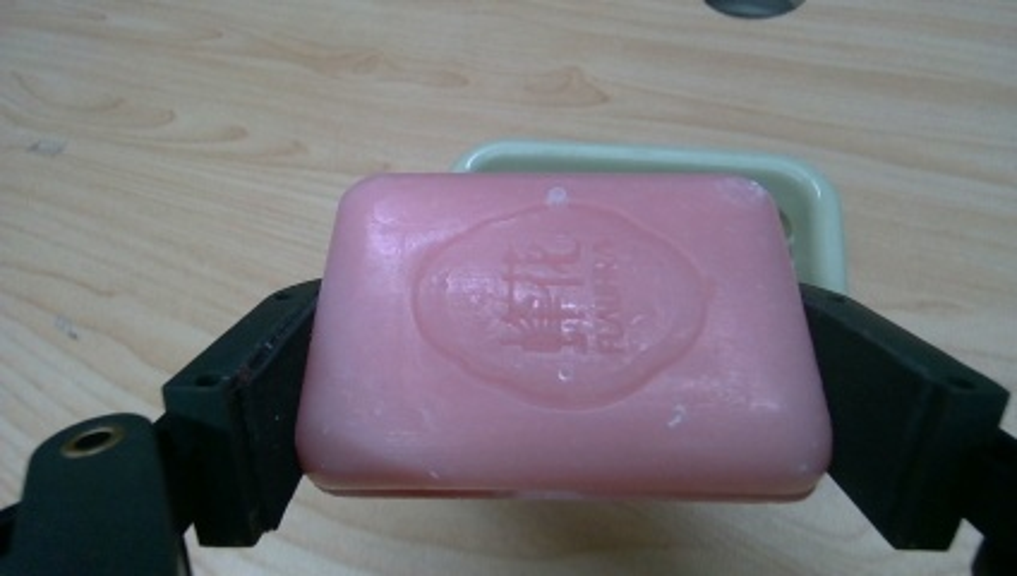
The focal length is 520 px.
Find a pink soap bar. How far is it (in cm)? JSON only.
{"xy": [562, 346], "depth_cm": 7.2}
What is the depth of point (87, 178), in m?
0.257
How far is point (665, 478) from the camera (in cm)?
6.8
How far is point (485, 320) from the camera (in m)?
0.075
